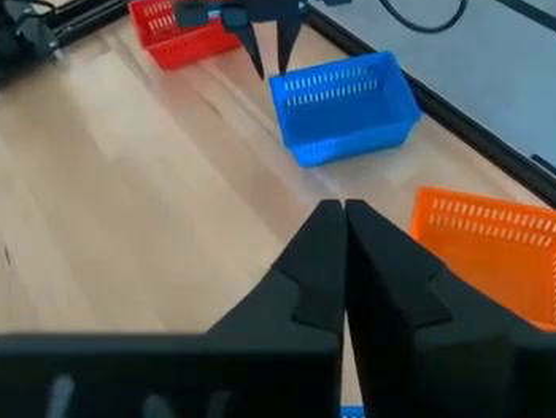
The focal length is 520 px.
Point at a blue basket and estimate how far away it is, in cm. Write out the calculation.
Location: (350, 113)
Edge pixels: (280, 124), (410, 92)
Apparent span = sqrt((410 - 280)^2 + (124 - 92)^2) = 134 px
Actual span ≈ 16.0 cm
Distance = focal length * actual span / apparent span = 520 * 16.0 / 134 = 62.1 cm
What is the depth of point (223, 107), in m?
0.674
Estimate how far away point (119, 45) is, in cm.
75.9
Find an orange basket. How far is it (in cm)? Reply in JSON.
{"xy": [512, 247], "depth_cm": 52.9}
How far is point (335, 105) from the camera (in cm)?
65.7
